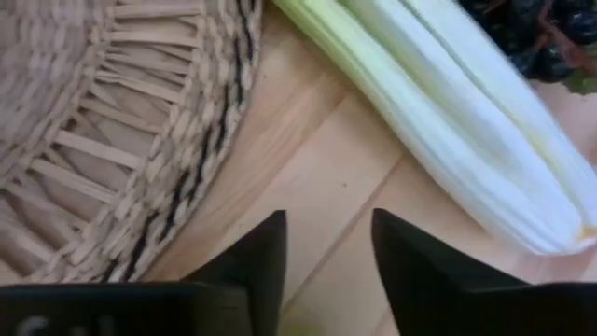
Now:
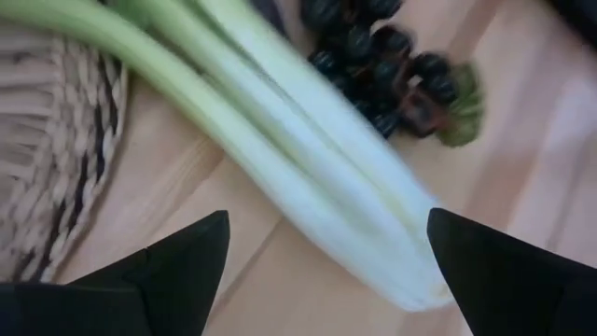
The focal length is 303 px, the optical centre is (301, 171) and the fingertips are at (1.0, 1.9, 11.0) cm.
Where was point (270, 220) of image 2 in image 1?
[390, 157]
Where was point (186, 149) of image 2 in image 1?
[314, 82]
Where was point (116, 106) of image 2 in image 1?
[251, 38]
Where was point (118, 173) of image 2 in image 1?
[253, 101]
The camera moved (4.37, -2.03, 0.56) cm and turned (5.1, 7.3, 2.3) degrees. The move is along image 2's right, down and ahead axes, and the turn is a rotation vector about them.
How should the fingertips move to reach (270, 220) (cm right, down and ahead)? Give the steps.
Same point in image 1: (390, 157)
Lens distortion: small
With the camera's turn undone = (390, 157) rotated by (-5.1, -7.3, -2.3) degrees = (349, 181)
Shift in x = 349 - 270 = 79 px
Pixels from centre = 349 - 301 = 48 px
Depth = (focal length * move right - pixels from centre * move ahead) / shift = (303 * 4.37 - 48 * 0.56) / 79 = (1324.11 - 26.88) / 79 = 1297.23 / 79 = 16.4 cm
Right of the camera = (x - centre x) * depth / focal length = (270 - 301) * 16.4 / 303 = -1.7 cm
Down from the camera = (y - centre y) * depth / focal length = (220 - 171) * 16.4 / 303 = 2.7 cm
From the fingertips = (right, down, depth) - fingertips = (-1.7, 2.7, 16.4) - (1.0, 1.9, 11.0) = (-2.7, 0.8, 5.4) cm
Would closing now pinch that exact spot? no
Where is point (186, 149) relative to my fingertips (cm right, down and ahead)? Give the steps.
Same point in image 1: (314, 82)
Lens distortion: small
With the camera's turn undone = (314, 82) rotated by (-5.1, -7.3, -2.3) degrees = (272, 111)
Shift in x = 272 - 186 = 86 px
Pixels from centre = 272 - 301 = -29 px
Depth = (focal length * move right - pixels from centre * move ahead) / shift = (303 * 4.37 - (-29) * 0.56) / 86 = (1324.11 - (-16.24)) / 86 = 1340.35 / 86 = 15.6 cm
Right of the camera = (x - centre x) * depth / focal length = (186 - 301) * 15.6 / 303 = -5.9 cm
Down from the camera = (y - centre y) * depth / focal length = (149 - 171) * 15.6 / 303 = -1.1 cm
From the fingertips = (right, down, depth) - fingertips = (-5.9, -1.1, 15.6) - (1.0, 1.9, 11.0) = (-6.9, -3.0, 4.6) cm
Would closing now pinch that exact spot? no
